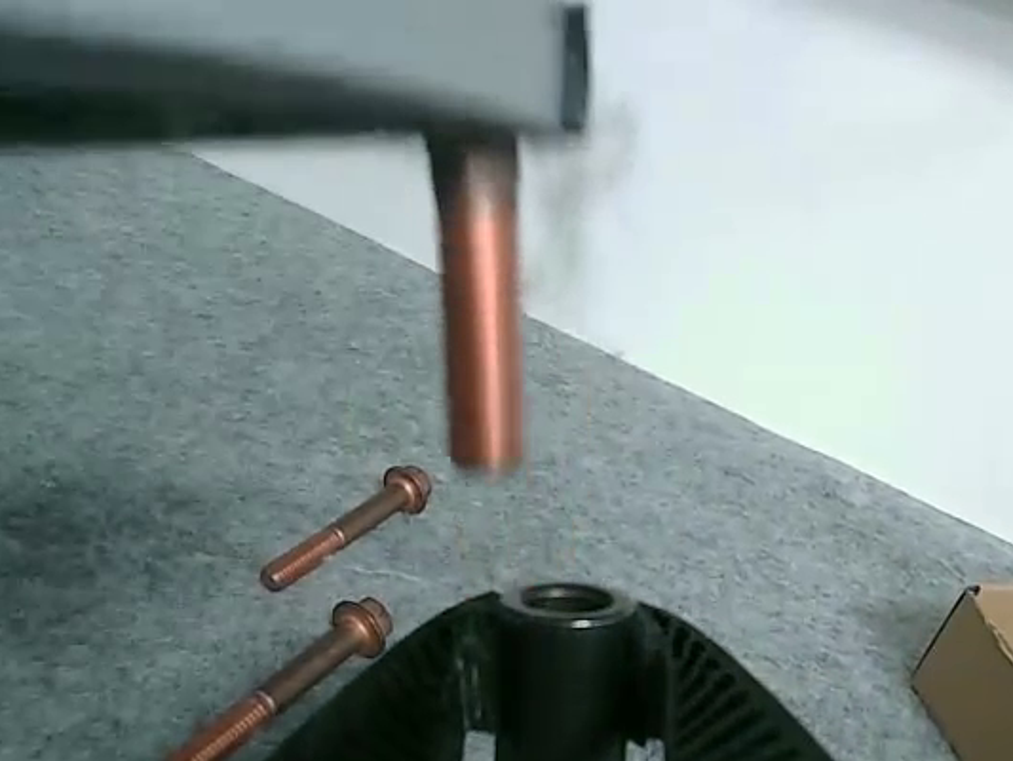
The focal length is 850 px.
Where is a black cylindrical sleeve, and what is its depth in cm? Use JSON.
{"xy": [559, 744], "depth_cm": 11.4}
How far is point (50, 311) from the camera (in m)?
0.387
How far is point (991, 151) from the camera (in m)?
0.387
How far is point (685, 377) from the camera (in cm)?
49.4
